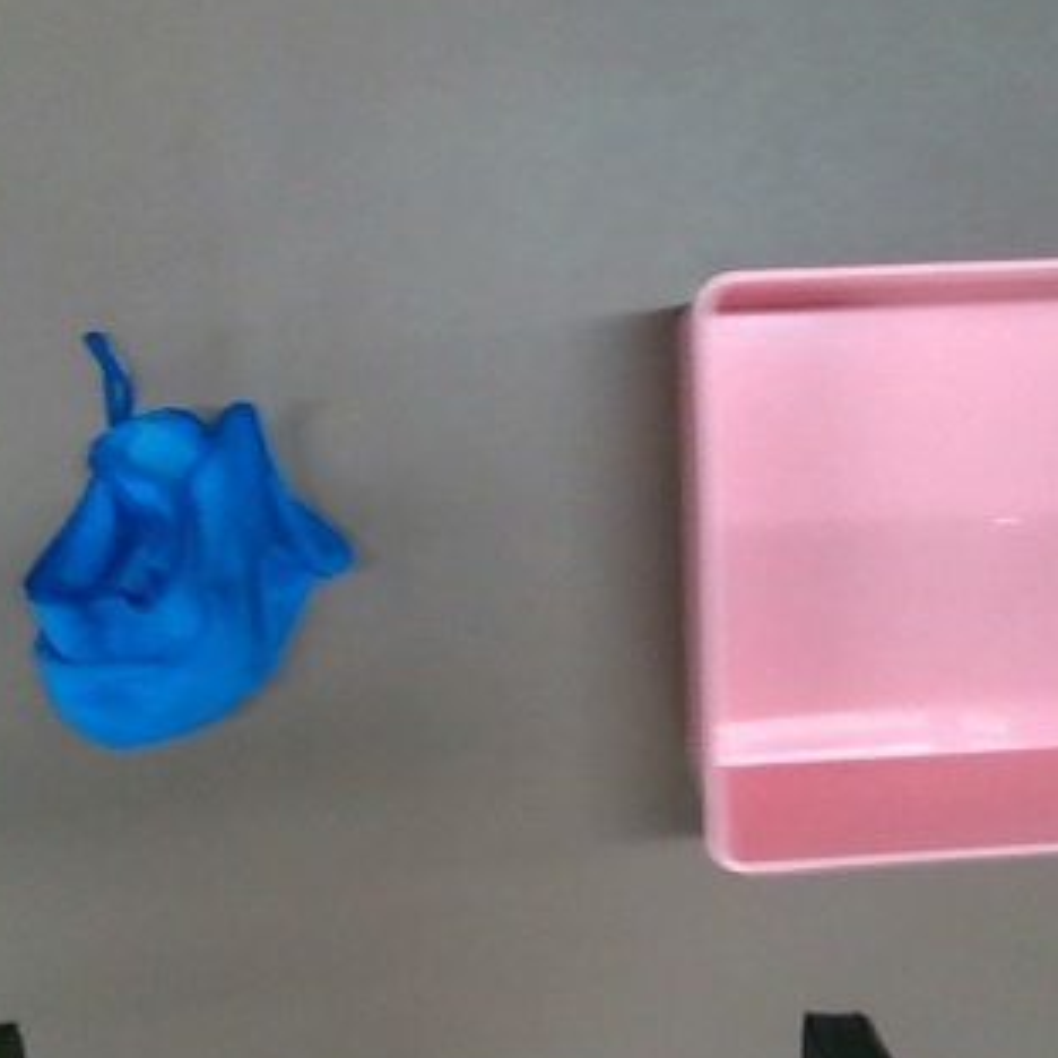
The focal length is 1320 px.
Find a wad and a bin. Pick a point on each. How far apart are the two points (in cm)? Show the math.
Wad: pixel (174, 578), depth ≈ 58.0 cm
Bin: pixel (1039, 801), depth ≈ 58.0 cm
Gap across the image ≈ 39.6 cm
Depth gap = 58.0 - 58.0 = 0.0 cm
Total distance = √(gap across the image² + depth gap²) = √(39.6² + 0.0²) = 39.6 cm
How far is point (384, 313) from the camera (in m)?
0.592
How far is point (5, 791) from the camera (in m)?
0.629
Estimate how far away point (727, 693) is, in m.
0.622
